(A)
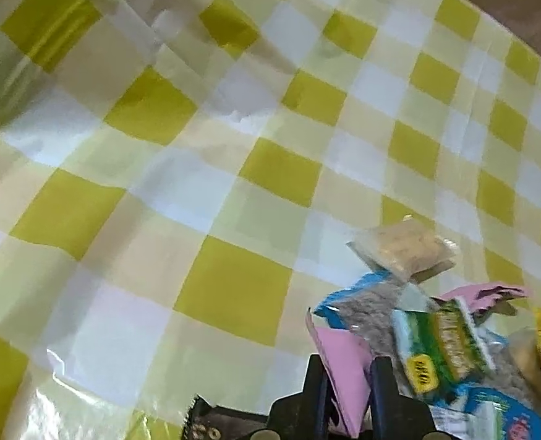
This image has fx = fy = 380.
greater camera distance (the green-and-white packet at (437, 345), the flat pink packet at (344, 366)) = the green-and-white packet
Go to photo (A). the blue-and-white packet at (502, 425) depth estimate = 17 cm
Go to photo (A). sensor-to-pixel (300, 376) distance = 18 cm
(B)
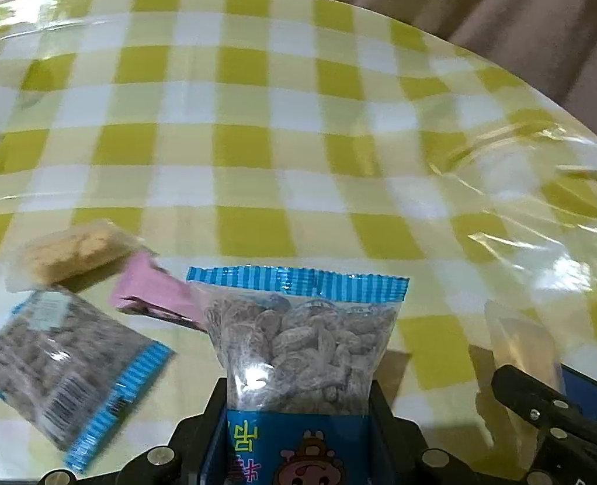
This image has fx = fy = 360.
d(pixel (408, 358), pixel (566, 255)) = 21 cm
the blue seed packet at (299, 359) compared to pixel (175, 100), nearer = the blue seed packet at (299, 359)
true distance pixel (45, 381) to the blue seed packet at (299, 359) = 13 cm
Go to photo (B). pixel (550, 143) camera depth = 30 cm
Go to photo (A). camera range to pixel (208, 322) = 19 cm
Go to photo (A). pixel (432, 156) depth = 36 cm
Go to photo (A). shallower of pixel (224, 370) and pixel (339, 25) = pixel (224, 370)
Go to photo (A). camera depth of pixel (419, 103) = 38 cm
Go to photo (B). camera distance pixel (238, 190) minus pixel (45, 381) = 16 cm
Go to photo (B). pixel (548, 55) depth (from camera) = 45 cm
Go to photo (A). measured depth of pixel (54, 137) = 23 cm
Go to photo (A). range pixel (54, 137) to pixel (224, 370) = 19 cm
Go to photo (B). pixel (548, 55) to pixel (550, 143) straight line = 31 cm
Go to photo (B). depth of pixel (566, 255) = 28 cm
